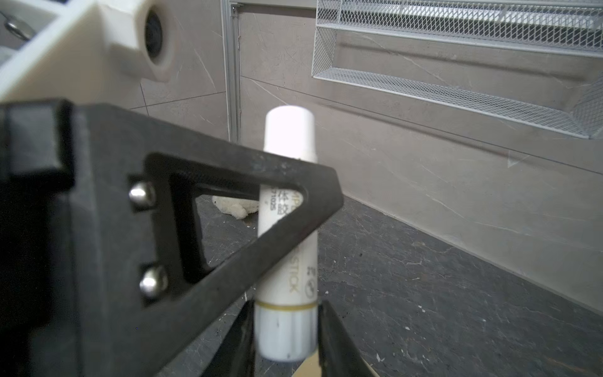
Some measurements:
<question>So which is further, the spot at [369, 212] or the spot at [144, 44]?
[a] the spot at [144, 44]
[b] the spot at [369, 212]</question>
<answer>[b] the spot at [369, 212]</answer>
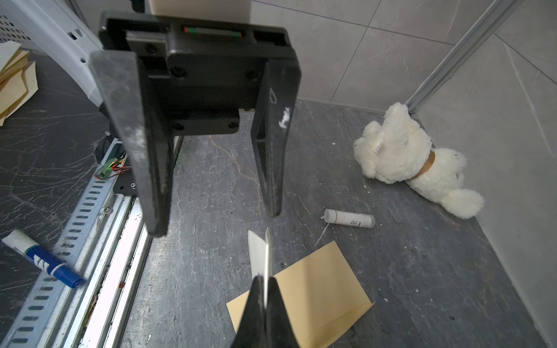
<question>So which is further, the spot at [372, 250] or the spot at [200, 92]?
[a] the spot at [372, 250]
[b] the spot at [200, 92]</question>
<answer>[a] the spot at [372, 250]</answer>
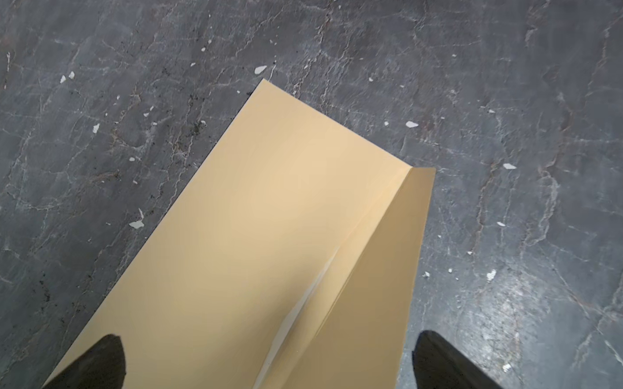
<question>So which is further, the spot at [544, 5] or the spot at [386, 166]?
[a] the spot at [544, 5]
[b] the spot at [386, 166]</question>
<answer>[a] the spot at [544, 5]</answer>
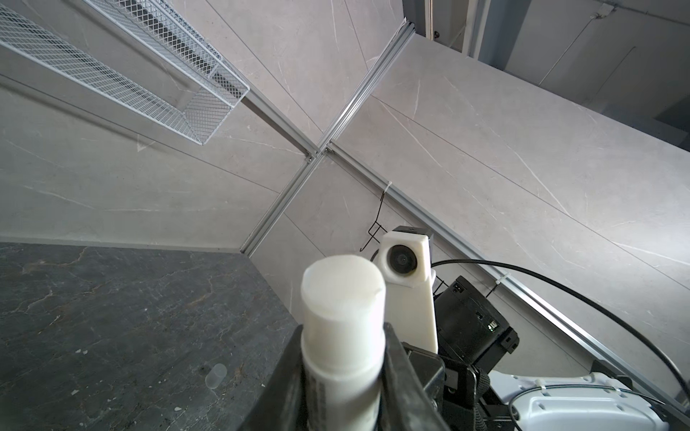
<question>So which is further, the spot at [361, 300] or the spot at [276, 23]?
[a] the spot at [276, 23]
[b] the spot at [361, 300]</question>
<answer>[a] the spot at [276, 23]</answer>
